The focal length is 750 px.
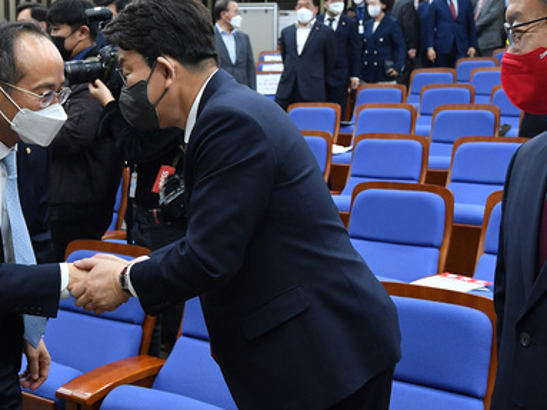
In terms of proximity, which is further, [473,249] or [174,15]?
[473,249]

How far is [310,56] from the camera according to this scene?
688cm

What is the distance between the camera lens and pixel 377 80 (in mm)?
8584

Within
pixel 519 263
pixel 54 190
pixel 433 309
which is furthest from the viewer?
pixel 54 190

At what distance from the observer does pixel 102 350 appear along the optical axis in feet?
8.42

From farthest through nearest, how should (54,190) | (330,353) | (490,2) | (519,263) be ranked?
(490,2), (54,190), (330,353), (519,263)

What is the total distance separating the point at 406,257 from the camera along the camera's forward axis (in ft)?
9.36

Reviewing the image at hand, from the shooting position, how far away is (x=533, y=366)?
106 centimetres

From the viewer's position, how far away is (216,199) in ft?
4.40

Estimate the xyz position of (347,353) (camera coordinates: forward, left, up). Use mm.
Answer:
(1402, -139, -278)

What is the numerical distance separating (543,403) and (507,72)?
50cm

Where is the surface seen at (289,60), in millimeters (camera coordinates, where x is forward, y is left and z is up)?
(7005, -147, 1357)

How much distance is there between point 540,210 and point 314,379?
0.51m

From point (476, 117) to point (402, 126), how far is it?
1.59ft

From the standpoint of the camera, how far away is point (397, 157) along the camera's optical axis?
4.06m

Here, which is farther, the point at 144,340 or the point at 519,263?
the point at 144,340

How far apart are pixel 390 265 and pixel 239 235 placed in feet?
5.34

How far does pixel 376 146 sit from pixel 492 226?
1.51m

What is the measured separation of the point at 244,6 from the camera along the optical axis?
11876mm

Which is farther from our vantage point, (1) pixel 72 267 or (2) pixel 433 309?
(2) pixel 433 309

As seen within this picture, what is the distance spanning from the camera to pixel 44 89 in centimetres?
169

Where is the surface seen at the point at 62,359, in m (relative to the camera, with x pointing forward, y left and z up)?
(2.66, 0.75, -0.55)

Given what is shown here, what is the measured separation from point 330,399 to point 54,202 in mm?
2024
